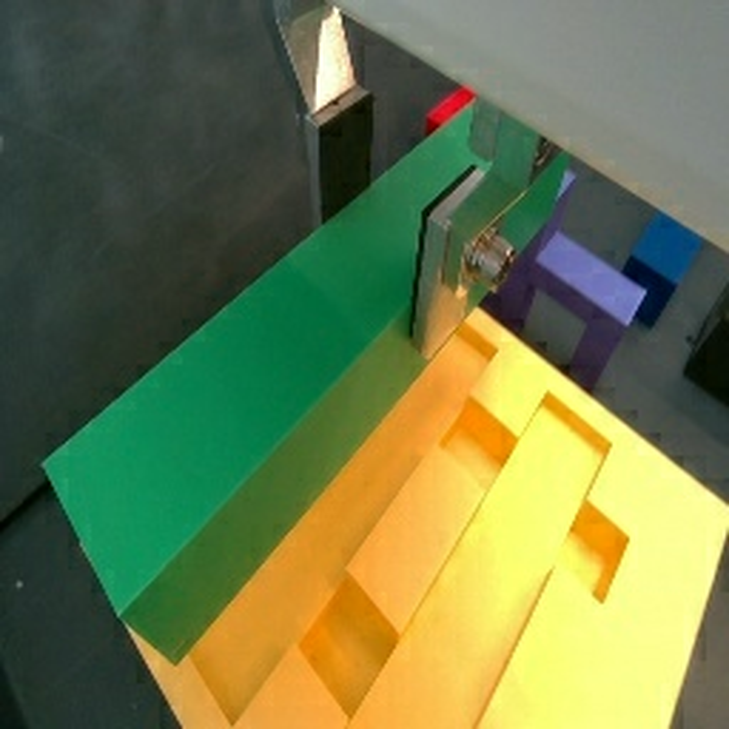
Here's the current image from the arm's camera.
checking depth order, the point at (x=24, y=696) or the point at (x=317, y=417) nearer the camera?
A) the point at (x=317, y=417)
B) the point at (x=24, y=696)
A)
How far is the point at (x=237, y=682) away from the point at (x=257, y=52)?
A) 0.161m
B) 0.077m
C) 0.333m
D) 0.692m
C)
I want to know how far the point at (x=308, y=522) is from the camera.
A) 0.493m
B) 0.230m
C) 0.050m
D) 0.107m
B)
